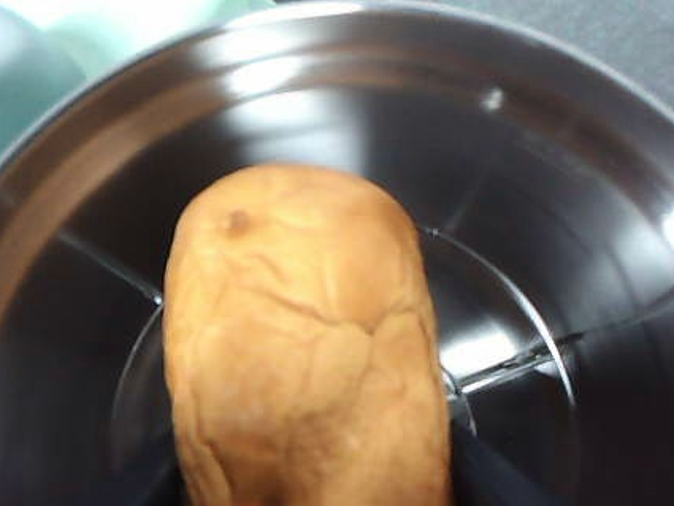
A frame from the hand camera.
Query: If you stretched a string from the spot at (57, 168) straight to the potato @ (306, 376), how long would it be?
A. 3.4 centimeters
B. 20.7 centimeters
C. 6.2 centimeters
D. 11.4 centimeters
Result: C
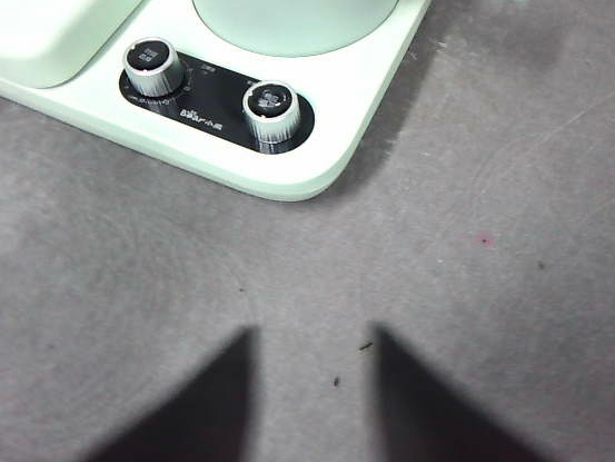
Query: If you stretched a string from the knobs @ (269, 110) straight to the spot at (142, 259), how long would it be?
A. 13.2 centimeters
B. 6.1 centimeters
C. 2.8 centimeters
D. 28.4 centimeters
Result: A
